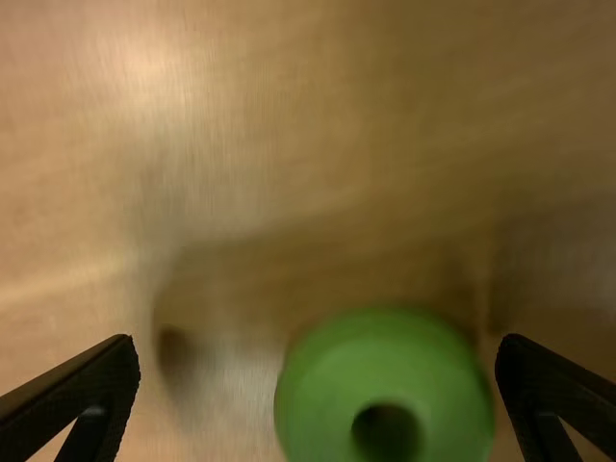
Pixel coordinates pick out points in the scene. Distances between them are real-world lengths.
How long would a straight line from point (601,132) to point (194,297) be?
Answer: 10.8 centimeters
What is the true 3D distance from point (529,442) to point (311,320)?
Answer: 5.3 centimeters
Point (529,442) is how far from the camera?
Answer: 7.0 centimeters
